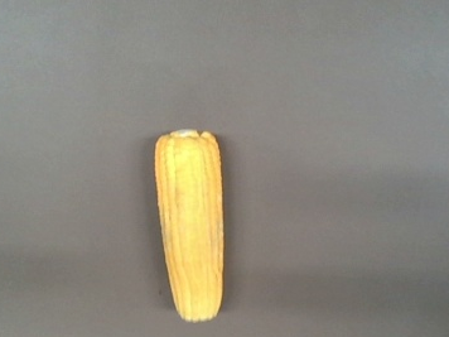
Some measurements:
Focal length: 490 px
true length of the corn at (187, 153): 6.1 inches.
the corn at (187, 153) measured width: 1.8 inches.
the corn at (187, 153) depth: 14.1 inches.
